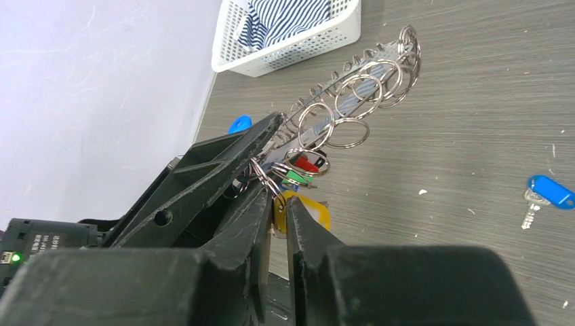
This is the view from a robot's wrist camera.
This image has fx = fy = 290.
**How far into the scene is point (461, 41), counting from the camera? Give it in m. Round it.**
approximately 0.45m

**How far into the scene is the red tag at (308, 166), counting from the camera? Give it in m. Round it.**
approximately 0.16m

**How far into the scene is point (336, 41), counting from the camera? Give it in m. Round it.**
approximately 0.55m

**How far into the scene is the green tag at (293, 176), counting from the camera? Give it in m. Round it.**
approximately 0.16m

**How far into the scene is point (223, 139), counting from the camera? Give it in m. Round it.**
approximately 0.18m

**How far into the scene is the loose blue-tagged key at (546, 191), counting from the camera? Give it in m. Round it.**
approximately 0.34m

